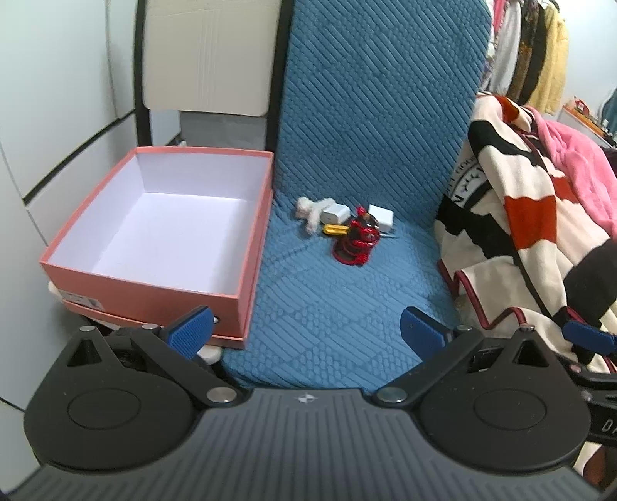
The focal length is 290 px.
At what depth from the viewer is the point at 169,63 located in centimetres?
45.3

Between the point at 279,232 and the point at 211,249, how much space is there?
13.9 cm

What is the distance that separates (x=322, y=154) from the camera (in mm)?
568

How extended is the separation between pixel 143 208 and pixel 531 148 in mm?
911

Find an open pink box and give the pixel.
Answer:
[247,246]

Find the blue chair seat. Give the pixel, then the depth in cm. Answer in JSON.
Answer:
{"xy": [327, 307], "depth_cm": 46.5}

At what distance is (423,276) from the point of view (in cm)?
54.2

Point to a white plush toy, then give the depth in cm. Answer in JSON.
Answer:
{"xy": [311, 211], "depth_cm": 57.4}

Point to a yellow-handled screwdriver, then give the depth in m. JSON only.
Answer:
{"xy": [334, 229], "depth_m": 0.569}

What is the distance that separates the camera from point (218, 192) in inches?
24.50

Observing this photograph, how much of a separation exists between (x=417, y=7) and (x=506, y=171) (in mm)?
336

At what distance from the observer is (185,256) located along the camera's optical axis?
0.501 m

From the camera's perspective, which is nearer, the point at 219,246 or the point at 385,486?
the point at 385,486

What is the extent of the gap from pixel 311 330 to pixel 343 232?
8.67 inches

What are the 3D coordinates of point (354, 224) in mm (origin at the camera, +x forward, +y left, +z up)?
(503, -80, 34)

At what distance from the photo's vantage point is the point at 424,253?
58.7 cm

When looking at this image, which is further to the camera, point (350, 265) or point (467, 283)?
point (350, 265)

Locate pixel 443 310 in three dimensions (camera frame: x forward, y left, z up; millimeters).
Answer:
(487, -248, -122)

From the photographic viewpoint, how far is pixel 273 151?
1.870 ft

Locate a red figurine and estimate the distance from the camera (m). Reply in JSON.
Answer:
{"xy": [356, 242], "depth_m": 0.512}

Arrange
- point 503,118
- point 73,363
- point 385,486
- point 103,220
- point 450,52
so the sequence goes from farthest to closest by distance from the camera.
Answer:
point 503,118
point 103,220
point 450,52
point 73,363
point 385,486

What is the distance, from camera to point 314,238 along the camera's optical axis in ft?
1.898
